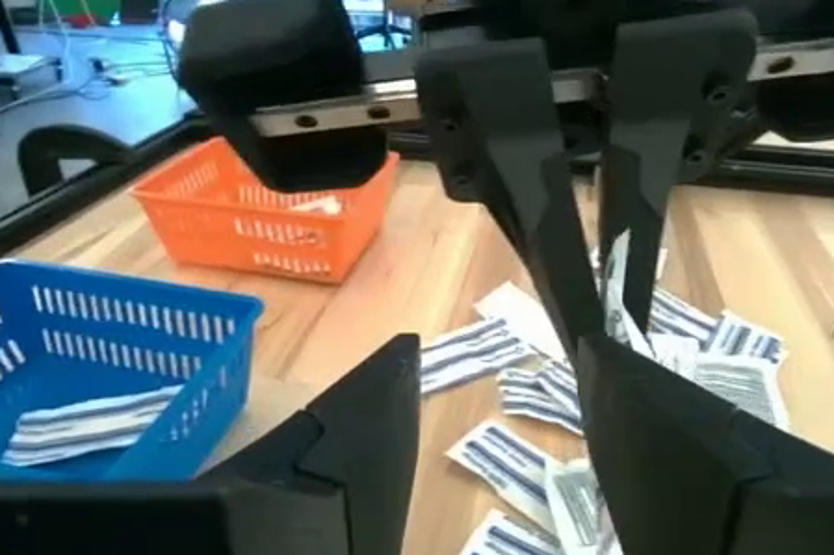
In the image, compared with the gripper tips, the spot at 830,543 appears lower.
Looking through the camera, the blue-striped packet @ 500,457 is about 27.5 cm away.
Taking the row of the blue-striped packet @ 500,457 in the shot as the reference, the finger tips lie above it.
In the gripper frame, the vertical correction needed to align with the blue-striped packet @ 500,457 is 12.3 cm down.
